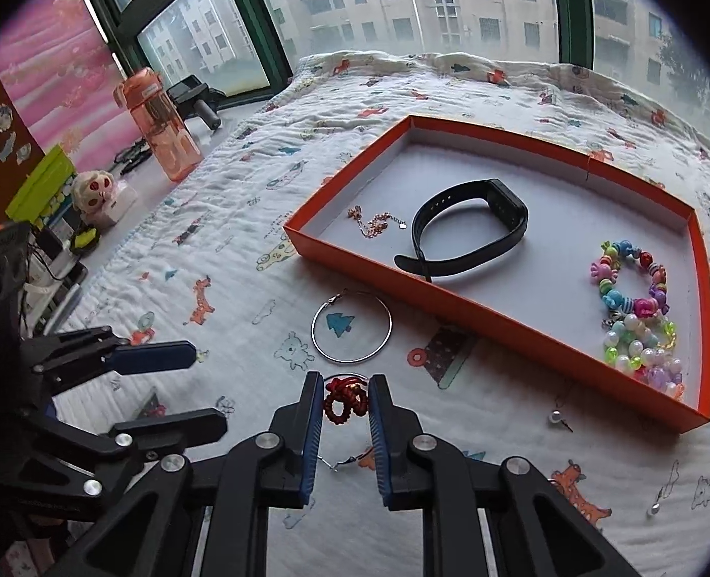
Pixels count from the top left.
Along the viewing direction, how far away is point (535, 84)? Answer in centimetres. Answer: 32.5 cm.
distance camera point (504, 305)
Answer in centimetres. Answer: 17.0 cm.
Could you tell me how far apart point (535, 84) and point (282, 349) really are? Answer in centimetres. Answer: 47.8 cm.
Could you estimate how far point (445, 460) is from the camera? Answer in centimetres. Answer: 7.1 cm.
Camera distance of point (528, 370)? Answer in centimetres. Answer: 14.3 cm.
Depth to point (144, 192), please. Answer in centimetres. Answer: 49.8 cm.
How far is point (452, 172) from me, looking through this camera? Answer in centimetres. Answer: 25.6 cm.
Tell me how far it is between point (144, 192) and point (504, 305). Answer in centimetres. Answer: 63.7 cm.
